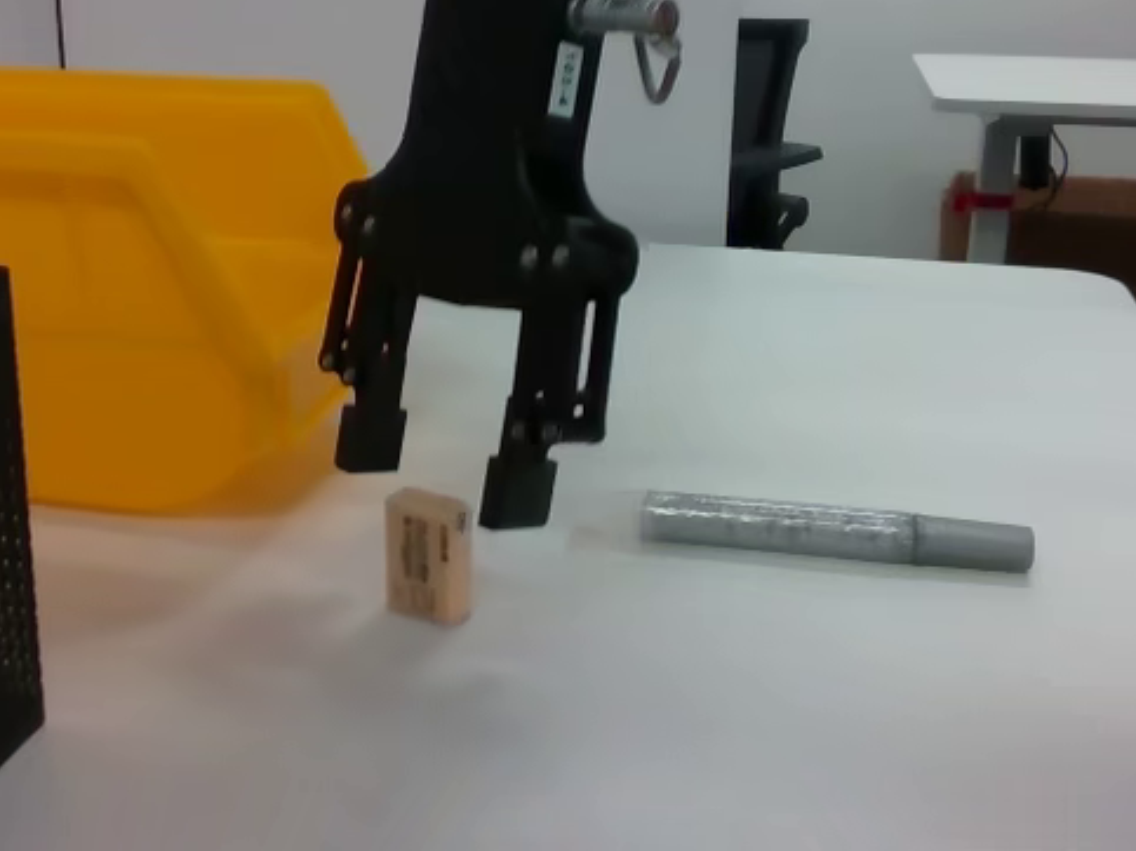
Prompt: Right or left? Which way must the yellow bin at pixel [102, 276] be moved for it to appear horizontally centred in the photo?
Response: right

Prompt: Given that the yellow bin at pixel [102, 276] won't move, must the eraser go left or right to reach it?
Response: left

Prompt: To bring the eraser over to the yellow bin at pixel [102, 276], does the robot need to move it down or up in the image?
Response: up

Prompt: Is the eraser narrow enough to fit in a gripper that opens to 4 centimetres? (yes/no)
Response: Yes.

